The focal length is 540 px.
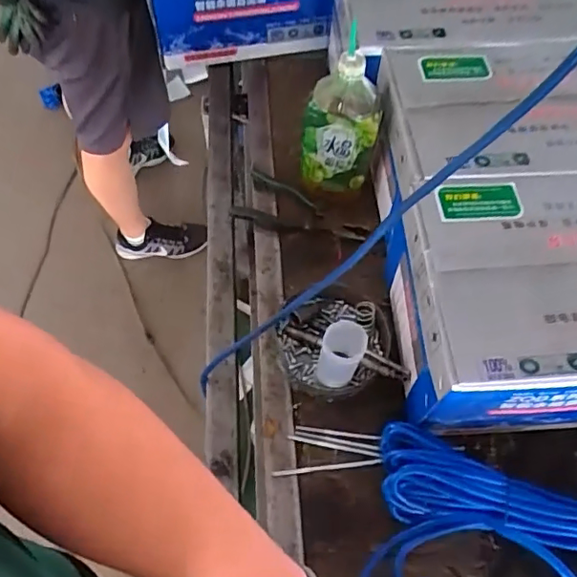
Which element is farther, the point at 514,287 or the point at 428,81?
the point at 428,81

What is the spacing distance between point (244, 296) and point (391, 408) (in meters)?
1.067

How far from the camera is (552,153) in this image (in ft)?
1.983

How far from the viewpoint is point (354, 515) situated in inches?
22.61

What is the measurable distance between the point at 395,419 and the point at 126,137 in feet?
3.281

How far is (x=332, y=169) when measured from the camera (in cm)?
74.6

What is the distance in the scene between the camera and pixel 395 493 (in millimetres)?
549

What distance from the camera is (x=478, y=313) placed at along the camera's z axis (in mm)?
512

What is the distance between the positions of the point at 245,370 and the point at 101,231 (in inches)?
24.31

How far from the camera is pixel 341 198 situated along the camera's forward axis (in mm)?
761

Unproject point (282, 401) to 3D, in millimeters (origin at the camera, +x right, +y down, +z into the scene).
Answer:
(-7, 135, 638)

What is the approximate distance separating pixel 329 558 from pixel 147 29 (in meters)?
1.131

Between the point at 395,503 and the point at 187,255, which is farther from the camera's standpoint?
the point at 187,255

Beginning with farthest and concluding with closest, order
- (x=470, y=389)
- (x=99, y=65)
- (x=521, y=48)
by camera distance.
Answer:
(x=99, y=65)
(x=521, y=48)
(x=470, y=389)

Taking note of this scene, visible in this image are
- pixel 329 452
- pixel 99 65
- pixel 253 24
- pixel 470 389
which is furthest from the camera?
pixel 99 65

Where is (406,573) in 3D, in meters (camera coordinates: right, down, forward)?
(0.122, 0.294, 0.553)

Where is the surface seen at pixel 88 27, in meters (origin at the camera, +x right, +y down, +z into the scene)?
(-0.394, -0.515, 1.056)

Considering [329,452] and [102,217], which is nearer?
[329,452]

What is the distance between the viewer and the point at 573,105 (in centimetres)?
64.1

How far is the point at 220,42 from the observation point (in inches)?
36.86

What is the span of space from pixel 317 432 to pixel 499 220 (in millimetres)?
307

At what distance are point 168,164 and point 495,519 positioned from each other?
157.4cm

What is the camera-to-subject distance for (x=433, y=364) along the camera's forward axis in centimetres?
51.4
